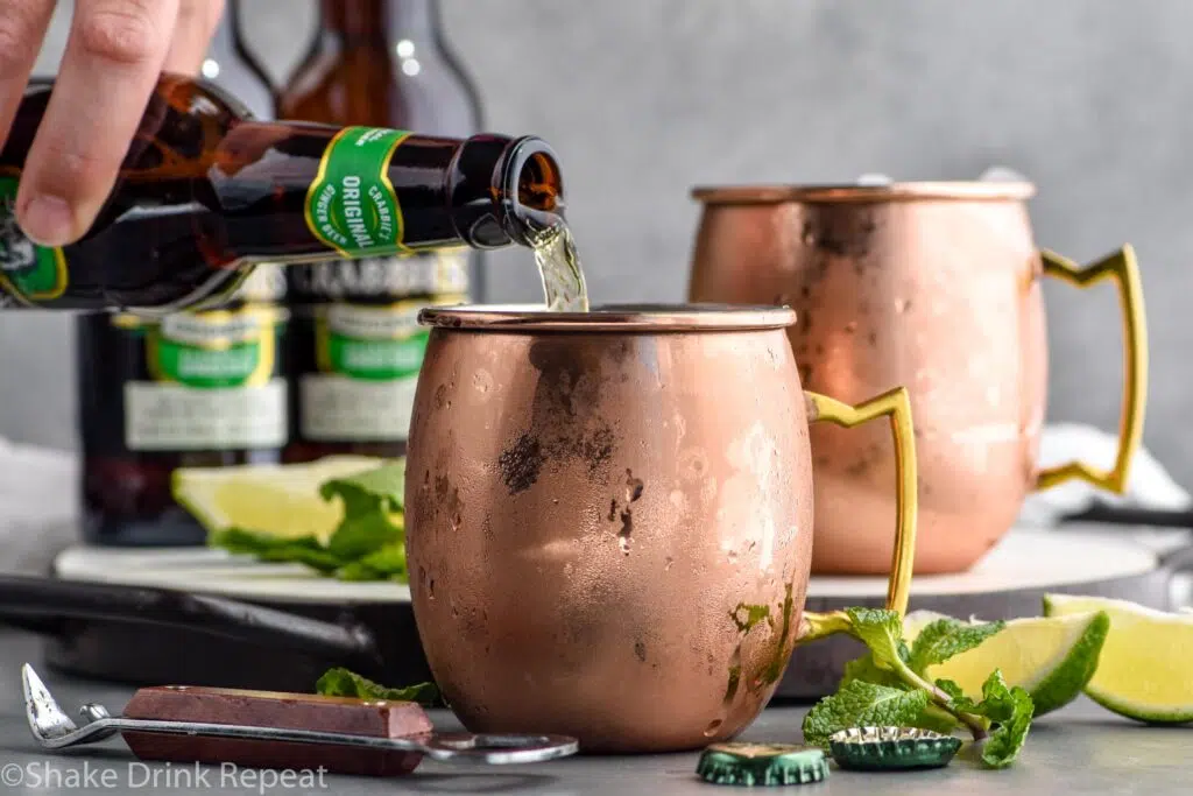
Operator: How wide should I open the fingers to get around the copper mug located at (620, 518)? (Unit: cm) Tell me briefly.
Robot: 11 cm or so.
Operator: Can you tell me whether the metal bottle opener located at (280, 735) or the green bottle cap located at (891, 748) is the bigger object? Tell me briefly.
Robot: In real life, the metal bottle opener.
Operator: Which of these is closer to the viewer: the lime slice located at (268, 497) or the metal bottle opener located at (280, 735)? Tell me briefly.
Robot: The metal bottle opener, by the look of it.
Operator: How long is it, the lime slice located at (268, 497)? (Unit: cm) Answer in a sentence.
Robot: I make the lime slice located at (268, 497) about 7 cm.
